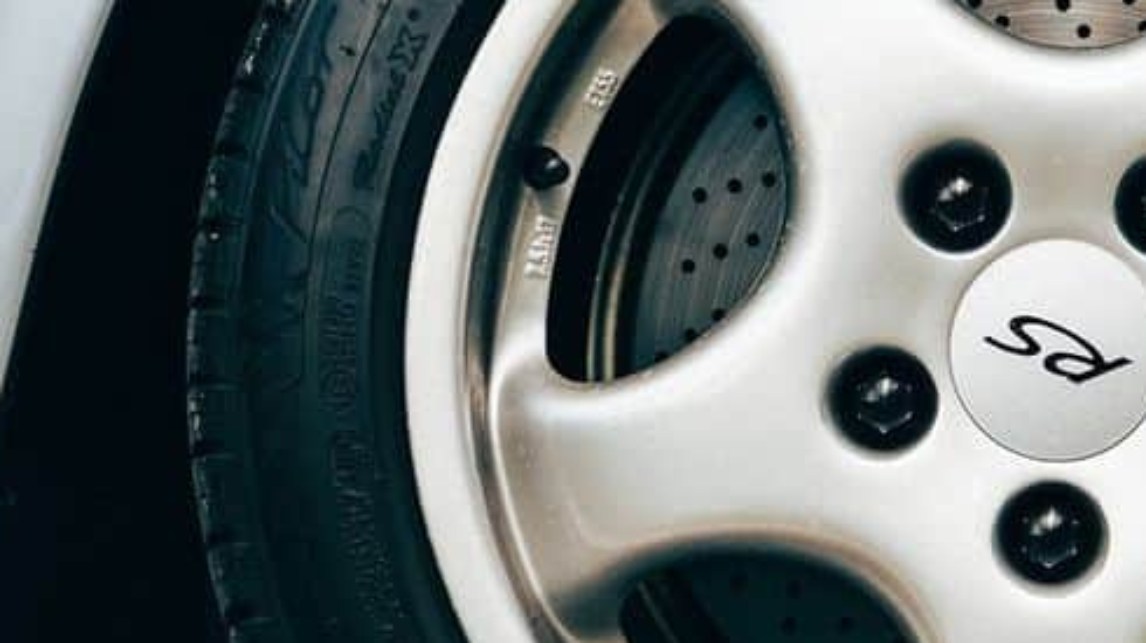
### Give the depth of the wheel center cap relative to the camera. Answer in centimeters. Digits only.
191

